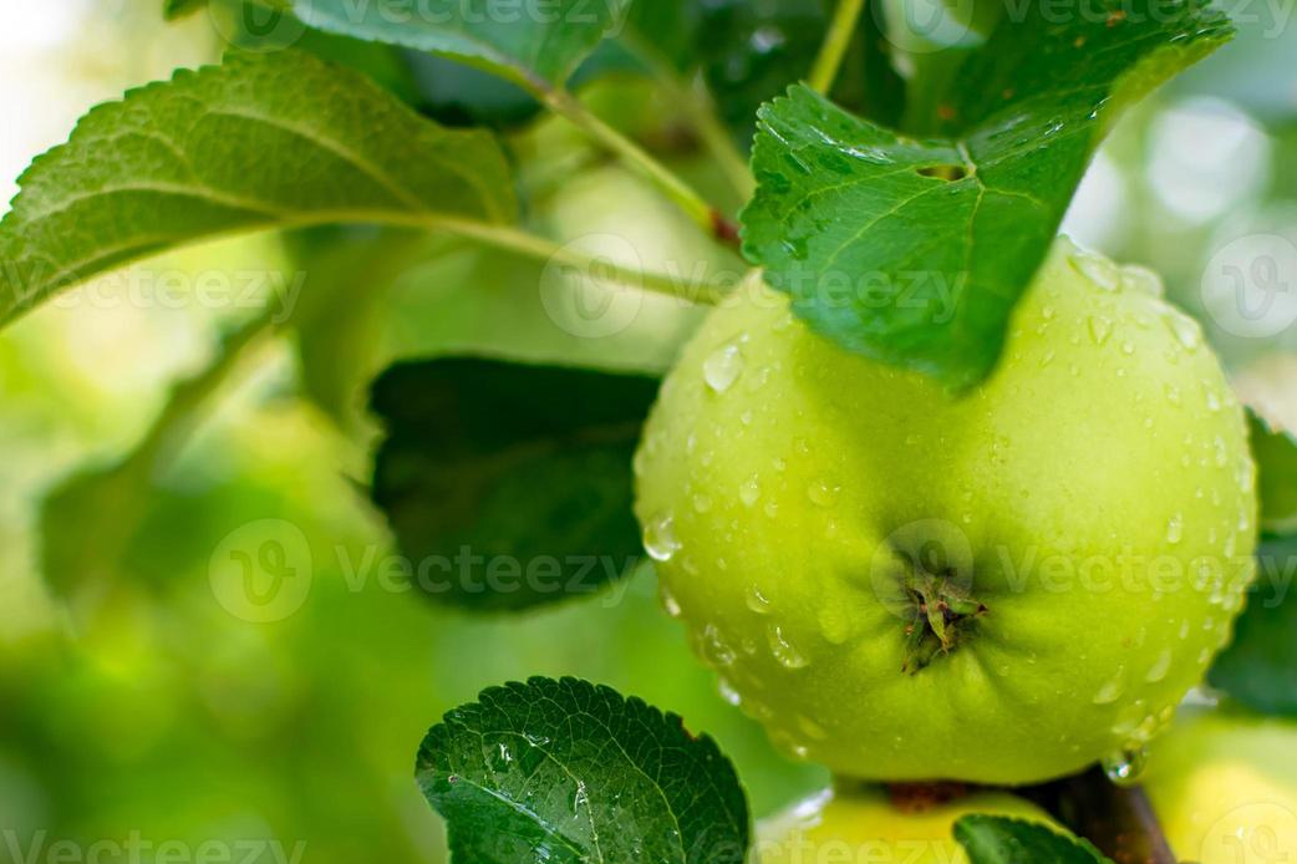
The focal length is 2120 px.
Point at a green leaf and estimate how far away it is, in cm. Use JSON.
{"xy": [171, 199], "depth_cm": 24.5}
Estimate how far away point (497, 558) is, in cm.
28.2
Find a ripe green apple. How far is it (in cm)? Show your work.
Pixel: (954, 530)
Opposite edges: (646, 542), (1250, 521)
Span in pixels = √((1250 − 646)² + (542 − 521)²) = 604 px
Actual span ≈ 6.1 cm
Distance = focal length × actual span ÷ span in pixels = 2120 × 6.1 ÷ 604 = 21.4 cm
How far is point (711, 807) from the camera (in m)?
0.210
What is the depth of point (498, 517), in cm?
28.5
